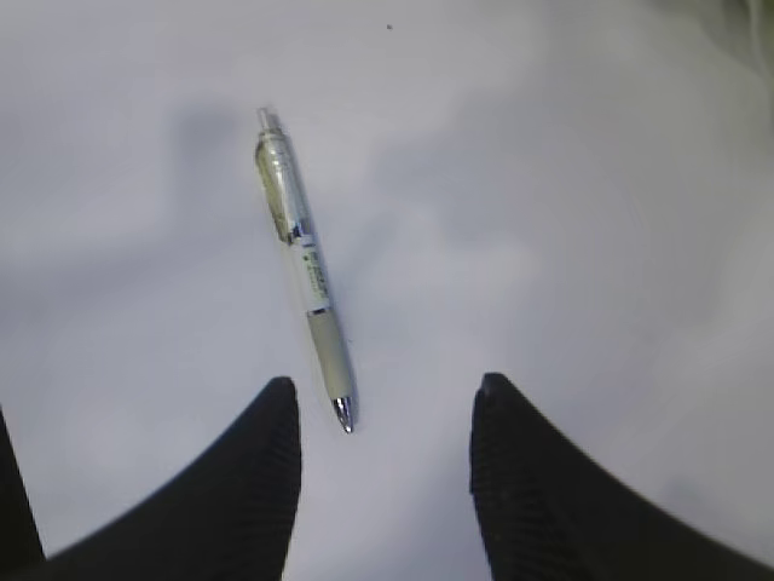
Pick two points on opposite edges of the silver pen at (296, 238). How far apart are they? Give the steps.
True span ≈ 15.3 cm
Edges: (260, 109), (351, 429)
Span in the image = √((351 − 260)² + (429 − 109)²) = 333 px
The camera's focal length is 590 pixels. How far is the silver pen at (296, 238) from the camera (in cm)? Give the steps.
Depth = focal length × true span ÷ span in the image = 590 × 15.3 ÷ 333 = 27.1 cm
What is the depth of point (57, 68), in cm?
28.8
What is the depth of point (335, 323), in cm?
26.6
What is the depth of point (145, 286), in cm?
27.9
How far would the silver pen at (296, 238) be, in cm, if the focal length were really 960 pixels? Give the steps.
Depth = focal length × true span ÷ span in the image = 960 × 15.3 ÷ 333 = 44.1 cm
